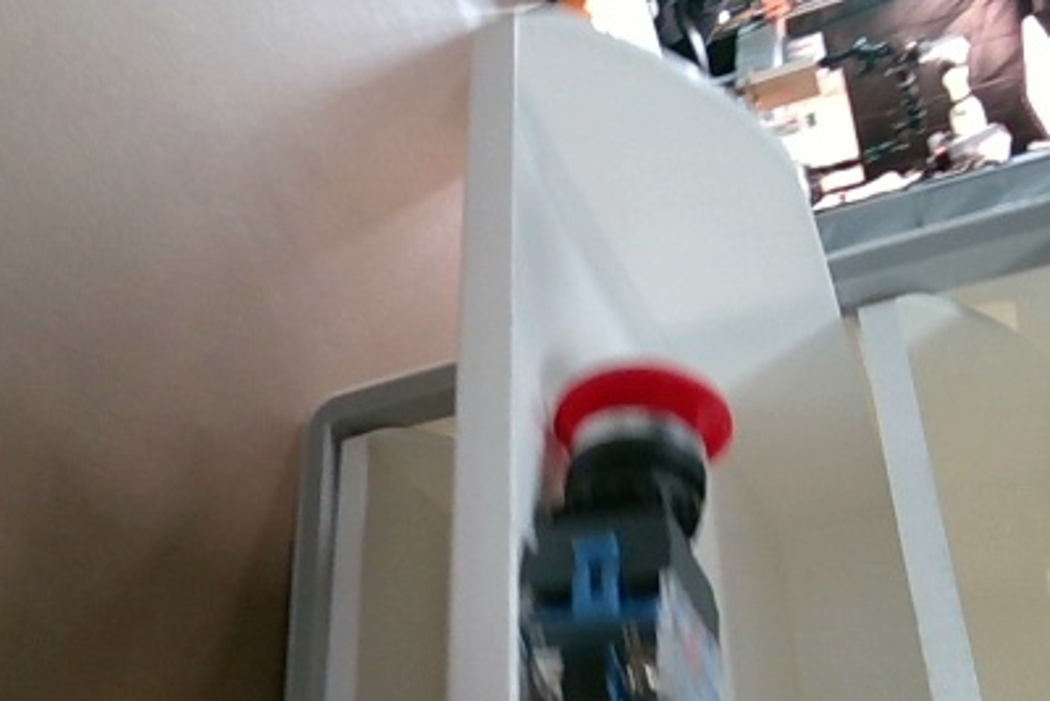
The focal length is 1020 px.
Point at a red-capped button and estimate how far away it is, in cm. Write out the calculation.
Position in the image: (644, 387)
Endpoints: (561, 404), (728, 413)
Apparent size = √((728 − 561)² + (413 − 404)²) = 167 px
True size ≈ 3.6 cm
Depth = focal length × true size ÷ apparent size = 1020 × 3.6 ÷ 167 = 22.0 cm
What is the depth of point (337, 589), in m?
0.376
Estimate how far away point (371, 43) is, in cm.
53.3
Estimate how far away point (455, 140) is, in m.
0.622
